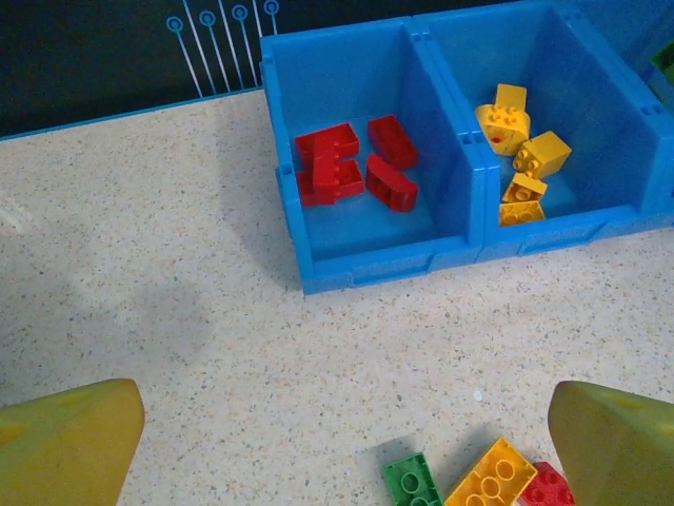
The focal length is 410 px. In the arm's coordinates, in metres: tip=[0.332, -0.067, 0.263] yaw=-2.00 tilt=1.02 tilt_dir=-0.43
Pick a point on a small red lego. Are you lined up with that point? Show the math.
Small red lego: pixel (549, 489)
Where the gripper would land if lowered straight down: (344, 473)
Offset right in the image ≈ 0.141 m
Offset up in the image ≈ -0.010 m
Image right, in the arm's axes = (cos(yaw), sin(yaw)) = (cos(-2.00), sin(-2.00)) = (-0.416, -0.909)
Image up, in the arm's axes = (-sin(yaw), cos(yaw)) = (0.909, -0.416)
Move = offset right × image right + offset up × image up = 0.141 × (-0.416, -0.909) + (-0.010) × (0.909, -0.416) = (-0.068, -0.124) m
New position = tip + move = (0.332, -0.067) + (-0.068, -0.124) = (0.264, -0.191) m
Length of the move = √((-0.068)² + (-0.124)²) = 0.141 m
Lined up (within 0.02 m)? 0.141 ≥ 0.02, so no
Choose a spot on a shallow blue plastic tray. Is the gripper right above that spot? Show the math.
Shallow blue plastic tray: pixel (424, 69)
Where the gripper would land if lowered straight down: (344, 473)
Offset right in the image ≈ 0.072 m
Offset up in the image ≈ 0.312 m
Image right, in the arm's axes = (cos(yaw), sin(yaw)) = (cos(-2.00), sin(-2.00)) = (-0.416, -0.909)
Image up, in the arm's axes = (-sin(yaw), cos(yaw)) = (0.909, -0.416)
Move = offset right × image right + offset up × image up = 0.072 × (-0.416, -0.909) + 0.312 × (0.909, -0.416) = (0.254, -0.195) m
New position = tip + move = (0.332, -0.067) + (0.254, -0.195) = (0.586, -0.262) m
Length of the move = √(0.254² + (-0.195)²) = 0.320 m
Lined up (within 0.02 m)? 0.320 ≥ 0.02, so no
